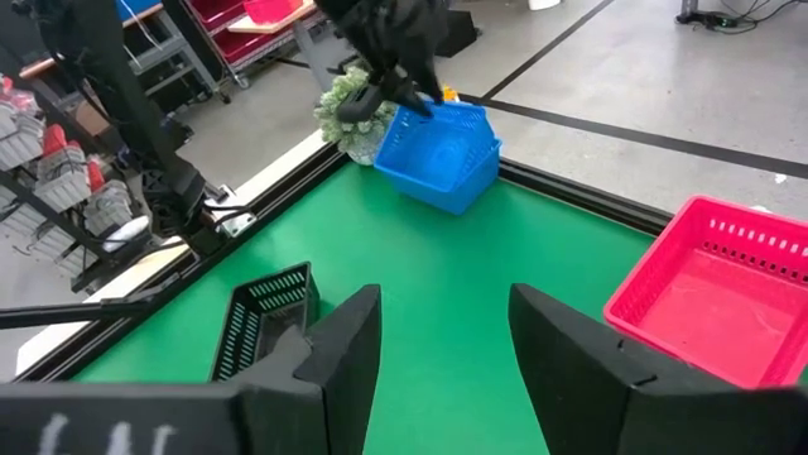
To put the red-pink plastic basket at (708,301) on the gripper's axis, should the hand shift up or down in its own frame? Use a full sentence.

For pointing at the red-pink plastic basket at (708,301), the required vertical shift in gripper coordinates is down.

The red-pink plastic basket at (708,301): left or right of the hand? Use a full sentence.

With the gripper as reference, the red-pink plastic basket at (708,301) sits to the right.

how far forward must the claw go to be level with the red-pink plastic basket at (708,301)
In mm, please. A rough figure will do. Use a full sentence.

Ignoring sideways offset, the red-pink plastic basket at (708,301) is ahead of the fingertips along the gripper's pointing direction by 213 millimeters.

